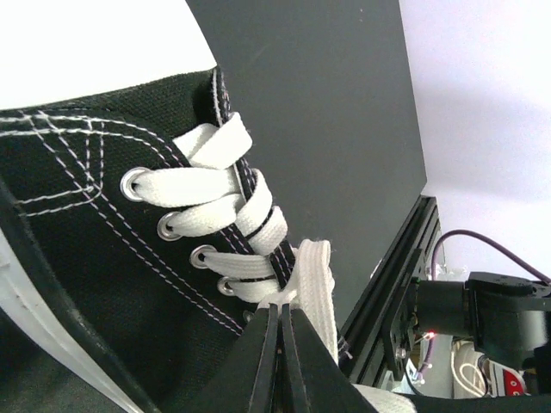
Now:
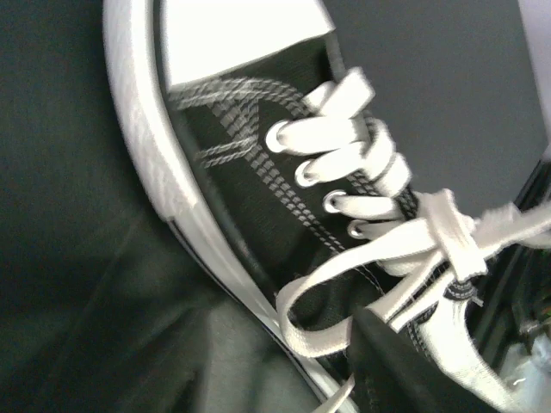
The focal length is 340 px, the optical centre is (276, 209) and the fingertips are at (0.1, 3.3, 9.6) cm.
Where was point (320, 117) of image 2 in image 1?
[188, 167]
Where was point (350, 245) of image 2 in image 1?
[221, 302]
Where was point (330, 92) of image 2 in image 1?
[205, 137]
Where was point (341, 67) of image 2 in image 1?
[224, 109]
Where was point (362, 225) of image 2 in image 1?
[233, 283]
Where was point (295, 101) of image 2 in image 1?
[159, 146]
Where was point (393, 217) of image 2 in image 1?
[265, 276]
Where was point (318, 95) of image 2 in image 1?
[191, 140]
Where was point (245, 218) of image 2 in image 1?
[83, 281]
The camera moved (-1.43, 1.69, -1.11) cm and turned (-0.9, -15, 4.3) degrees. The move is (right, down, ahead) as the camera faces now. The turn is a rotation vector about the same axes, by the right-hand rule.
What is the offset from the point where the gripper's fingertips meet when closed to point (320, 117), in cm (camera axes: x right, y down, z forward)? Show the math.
In image 1: (188, 167)
Lens distortion: small
Without the rotation = (188, 167) rotated by (0.9, 15, -4.3) degrees = (276, 166)
Disparity in y = 166 - 117 = 49 px
Pixels from centre = 166 - 209 = -43 px
Depth = (focal length × move down - pixels from centre × move ahead) / disparity = (340 × 1.69 - (-43) × (-1.11)) / 49 = (574.6 - 47.73) / 49 = 526.87 / 49 = 10.8 cm
Right of the camera = (x - centre x) × depth / focal length = (320 - 276) × 10.8 / 340 = 1.4 cm
Down from the camera = (y - centre y) × depth / focal length = (117 - 209) × 10.8 / 340 = -2.9 cm
Offset = (right, down, depth) - fingertips = (1.4, -2.9, 10.8) - (0.1, 3.3, 9.6) = (1.3, -6.2, 1.2) cm
Would the fingertips close on that exact spot? no
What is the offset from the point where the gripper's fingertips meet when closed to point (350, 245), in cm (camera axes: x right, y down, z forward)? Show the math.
In image 1: (221, 302)
Lens distortion: small
Without the rotation = (221, 302) rotated by (0.9, 15, -4.3) degrees = (317, 296)
Disparity in y = 296 - 245 = 51 px
Pixels from centre = 296 - 209 = 87 px
Depth = (focal length × move down - pixels from centre × move ahead) / disparity = (340 × 1.69 - 87 × (-1.11)) / 51 = (574.6 - (-96.57)) / 51 = 671.17 / 51 = 13.2 cm
Right of the camera = (x - centre x) × depth / focal length = (350 - 276) × 13.2 / 340 = 2.9 cm
Down from the camera = (y - centre y) × depth / focal length = (245 - 209) × 13.2 / 340 = 1.4 cm
Offset = (right, down, depth) - fingertips = (2.9, 1.4, 13.2) - (0.1, 3.3, 9.6) = (2.8, -1.9, 3.6) cm
Would the fingertips close on that exact spot? no
